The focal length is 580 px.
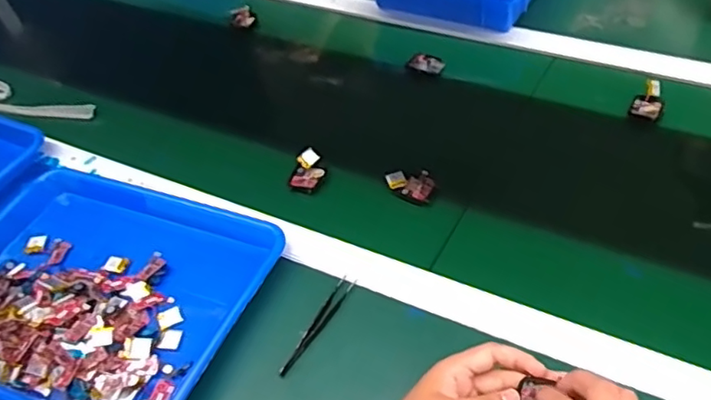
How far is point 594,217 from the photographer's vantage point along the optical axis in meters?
1.196

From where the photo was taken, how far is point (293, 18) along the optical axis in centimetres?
121.3

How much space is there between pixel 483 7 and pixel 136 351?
23.78 inches

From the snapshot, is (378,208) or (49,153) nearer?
(378,208)

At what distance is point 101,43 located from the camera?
1434mm

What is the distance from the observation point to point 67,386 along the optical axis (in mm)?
532

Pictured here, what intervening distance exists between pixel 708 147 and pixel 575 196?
286 mm

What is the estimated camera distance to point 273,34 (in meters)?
1.234

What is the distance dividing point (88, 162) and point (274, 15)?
1.839 ft

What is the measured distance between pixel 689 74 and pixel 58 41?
124.1 cm

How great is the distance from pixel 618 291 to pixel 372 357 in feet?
0.818

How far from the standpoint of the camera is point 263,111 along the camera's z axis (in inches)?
80.23

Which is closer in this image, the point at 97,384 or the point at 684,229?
the point at 97,384

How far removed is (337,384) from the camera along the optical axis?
51.1 centimetres

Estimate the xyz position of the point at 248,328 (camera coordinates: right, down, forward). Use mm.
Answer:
(-95, 119, 542)

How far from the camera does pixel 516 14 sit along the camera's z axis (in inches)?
31.80

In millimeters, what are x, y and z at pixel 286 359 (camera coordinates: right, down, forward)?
(-59, 144, 525)

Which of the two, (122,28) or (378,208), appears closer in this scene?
(378,208)

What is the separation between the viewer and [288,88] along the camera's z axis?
2.005 meters

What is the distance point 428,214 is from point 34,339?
0.389 m

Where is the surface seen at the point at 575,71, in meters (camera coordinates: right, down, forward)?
(0.280, -0.162, 0.727)

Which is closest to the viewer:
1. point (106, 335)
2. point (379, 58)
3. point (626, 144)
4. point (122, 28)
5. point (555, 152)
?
point (106, 335)

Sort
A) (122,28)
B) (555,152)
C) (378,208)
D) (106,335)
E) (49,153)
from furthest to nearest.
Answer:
(122,28), (555,152), (49,153), (378,208), (106,335)
